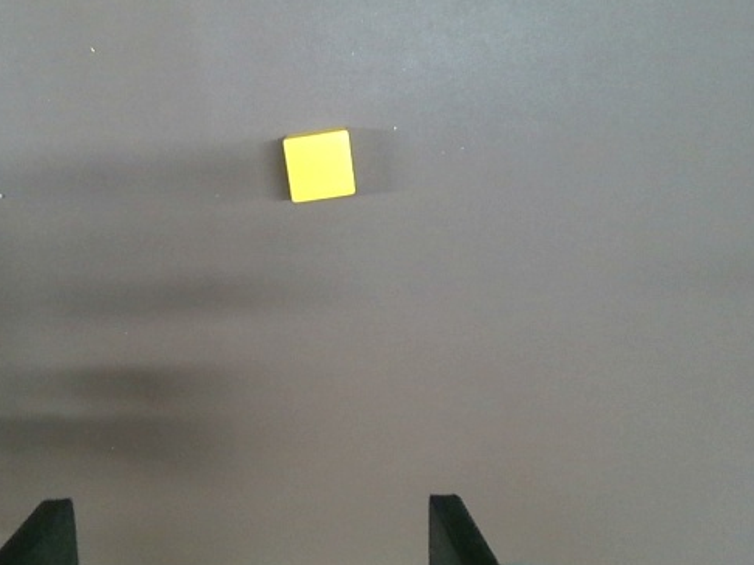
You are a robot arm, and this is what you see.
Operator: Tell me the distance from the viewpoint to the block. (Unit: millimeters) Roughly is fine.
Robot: 460 mm
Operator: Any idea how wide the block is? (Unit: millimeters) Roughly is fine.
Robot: 49 mm
